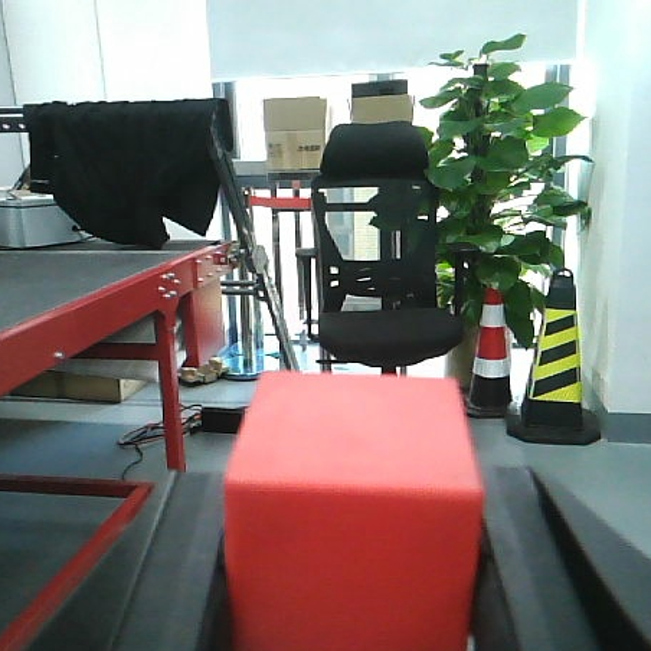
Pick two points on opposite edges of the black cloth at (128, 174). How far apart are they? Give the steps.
Real span ≈ 58.7 cm
Edge pixels: (33, 177), (216, 172)
Apparent span = sqrt((216 - 33)^2 + (177 - 172)^2) = 183 px
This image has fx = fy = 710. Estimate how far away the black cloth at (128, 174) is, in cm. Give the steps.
Depth = focal length * real span / apparent span = 710 * 58.7 / 183 = 227.7 cm
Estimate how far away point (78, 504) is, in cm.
222.8
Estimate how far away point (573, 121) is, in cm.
289.5
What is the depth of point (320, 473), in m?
0.086
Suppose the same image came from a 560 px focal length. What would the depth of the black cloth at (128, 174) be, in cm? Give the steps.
Depth = focal length * real span / apparent span = 560 * 58.7 / 183 = 179.6 cm
